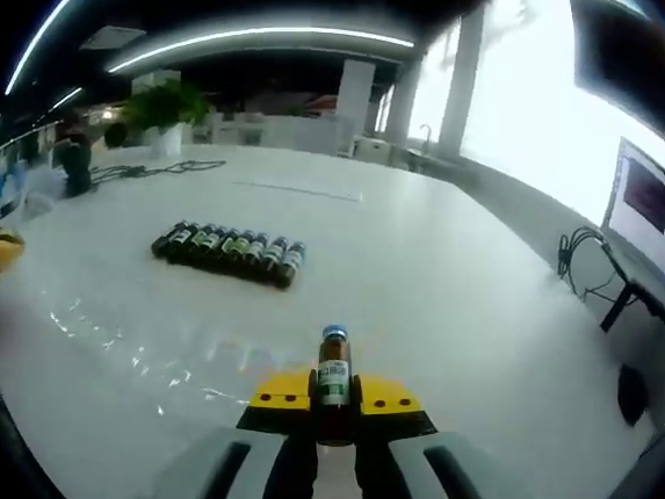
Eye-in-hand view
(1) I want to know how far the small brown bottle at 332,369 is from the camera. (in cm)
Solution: 9.8
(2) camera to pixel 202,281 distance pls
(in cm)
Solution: 21.5
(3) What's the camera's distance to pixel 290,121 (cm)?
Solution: 136.4
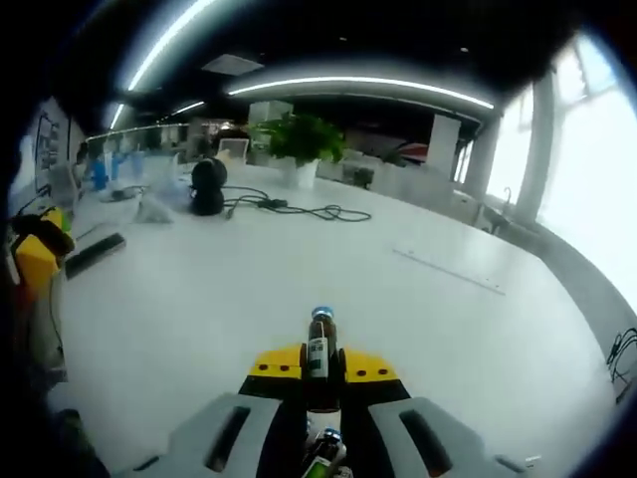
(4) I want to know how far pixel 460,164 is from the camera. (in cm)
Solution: 419.2
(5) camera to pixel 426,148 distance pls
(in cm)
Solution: 433.9
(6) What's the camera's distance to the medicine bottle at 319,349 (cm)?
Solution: 9.7
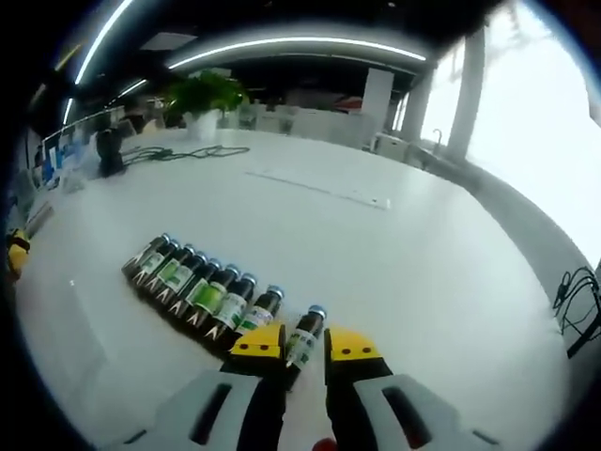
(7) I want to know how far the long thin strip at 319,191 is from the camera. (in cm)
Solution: 36.1
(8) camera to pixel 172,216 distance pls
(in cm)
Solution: 23.1
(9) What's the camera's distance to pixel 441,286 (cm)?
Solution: 19.4
